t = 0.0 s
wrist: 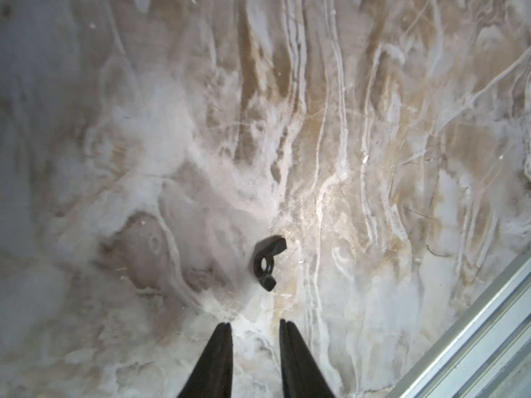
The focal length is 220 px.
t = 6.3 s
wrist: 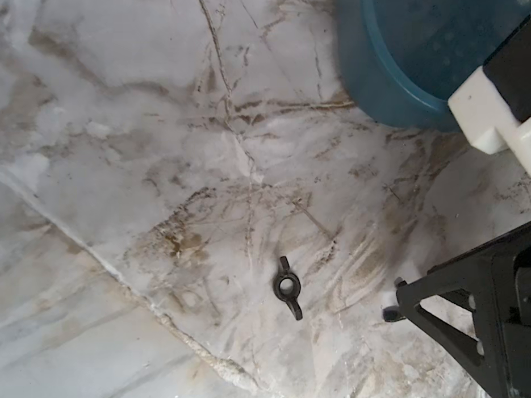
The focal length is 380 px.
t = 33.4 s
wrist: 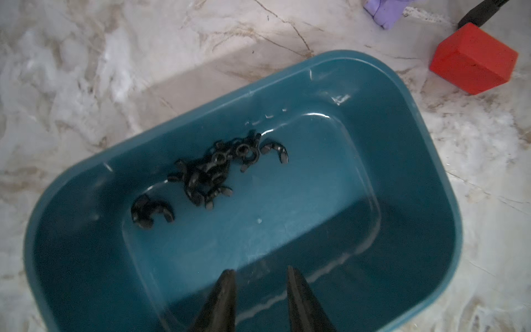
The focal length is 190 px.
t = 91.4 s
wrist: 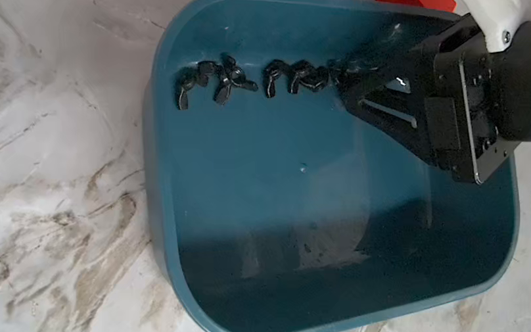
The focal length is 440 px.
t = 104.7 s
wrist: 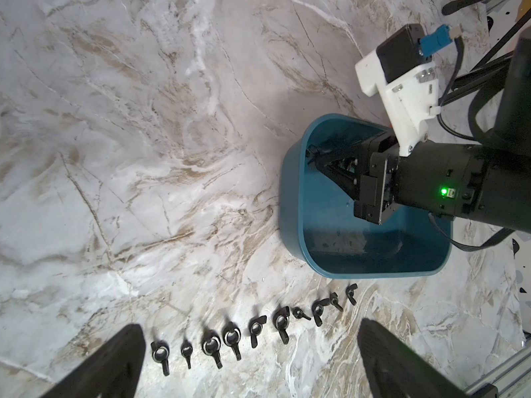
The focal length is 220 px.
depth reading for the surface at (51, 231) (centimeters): 19
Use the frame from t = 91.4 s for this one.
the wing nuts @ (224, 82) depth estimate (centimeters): 27
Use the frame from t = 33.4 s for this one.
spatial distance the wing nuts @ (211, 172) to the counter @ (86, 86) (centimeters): 13
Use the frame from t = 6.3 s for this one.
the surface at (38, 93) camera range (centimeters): 21
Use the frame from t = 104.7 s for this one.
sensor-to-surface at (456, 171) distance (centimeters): 18
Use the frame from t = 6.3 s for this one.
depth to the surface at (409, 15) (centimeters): 25
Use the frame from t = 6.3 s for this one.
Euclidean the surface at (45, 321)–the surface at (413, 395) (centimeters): 22
